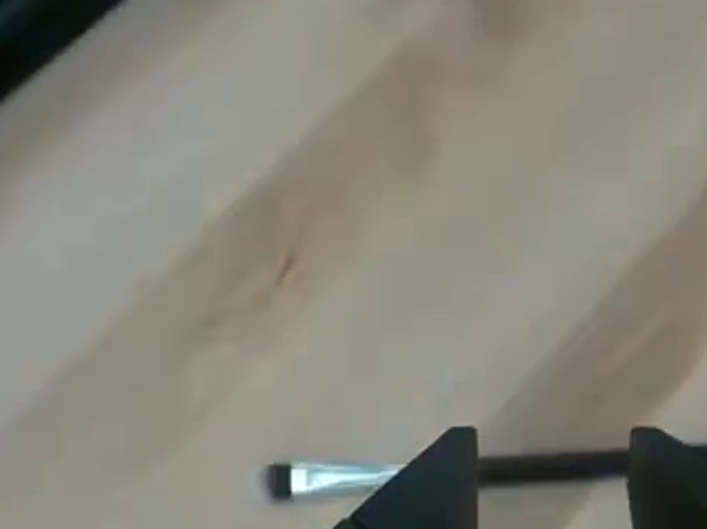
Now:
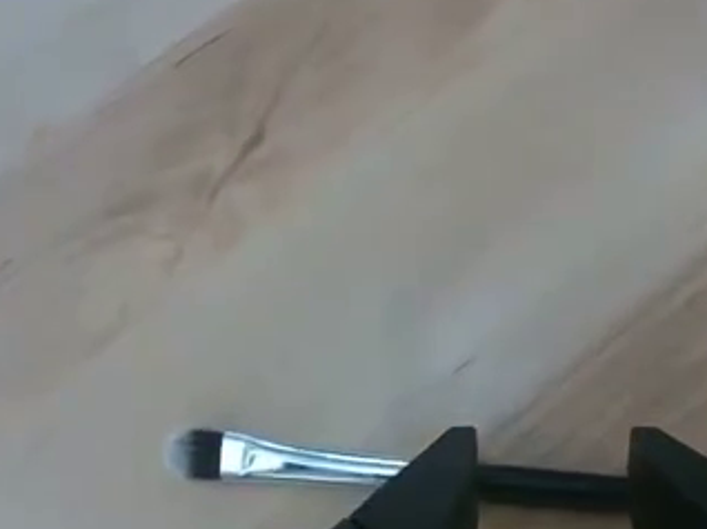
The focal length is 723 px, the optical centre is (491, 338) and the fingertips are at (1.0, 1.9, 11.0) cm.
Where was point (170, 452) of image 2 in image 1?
[256, 482]
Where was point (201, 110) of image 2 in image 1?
[249, 250]
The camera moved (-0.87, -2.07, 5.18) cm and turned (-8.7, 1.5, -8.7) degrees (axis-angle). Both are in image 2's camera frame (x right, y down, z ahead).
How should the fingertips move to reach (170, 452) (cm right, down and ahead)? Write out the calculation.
Match in image 1: (256, 482)
Lens distortion: small
With the camera's turn undone = (256, 482) rotated by (8.7, -1.5, 8.7) degrees = (228, 333)
Disparity in y = 333 - 452 = -119 px
Pixels from centre = 333 - 338 = -5 px
Depth = (focal length · move down - pixels from centre · move ahead) / disparity = (723 · (-2.07) - (-5) · 5.18) / (-119) = (-1496.61 - (-25.9)) / (-119) = -1470.71 / (-119) = 12.4 cm
Right of the camera = (x - centre x) · depth / focal length = (170 - 491) · 12.4 / 723 = -5.5 cm
Down from the camera = (y - centre y) · depth / focal length = (452 - 338) · 12.4 / 723 = 2.0 cm
Offset = (right, down, depth) - fingertips = (-5.5, 2.0, 12.4) - (1.0, 1.9, 11.0) = (-6.5, 0.1, 1.4) cm
Is that point where the fingertips would close? no
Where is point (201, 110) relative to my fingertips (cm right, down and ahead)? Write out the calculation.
Match in image 1: (249, 250)
Lens distortion: small
With the camera's turn undone = (249, 250) rotated by (8.7, -1.5, 8.7) degrees = (244, 95)
Disparity in x = 244 - 201 = 43 px
Pixels from centre = 244 - 491 = -247 px
Depth = (focal length · move right - pixels from centre · move ahead) / disparity = (723 · (-0.87) - (-247) · 5.18) / 43 = (-629.01 - (-1279.46)) / 43 = 650.45 / 43 = 15.1 cm
Right of the camera = (x - centre x) · depth / focal length = (201 - 491) · 15.1 / 723 = -6.1 cm
Down from the camera = (y - centre y) · depth / focal length = (110 - 338) · 15.1 / 723 = -4.8 cm
Offset = (right, down, depth) - fingertips = (-6.1, -4.8, 15.1) - (1.0, 1.9, 11.0) = (-7.1, -6.7, 4.1) cm
Is that point where the fingertips would close? no
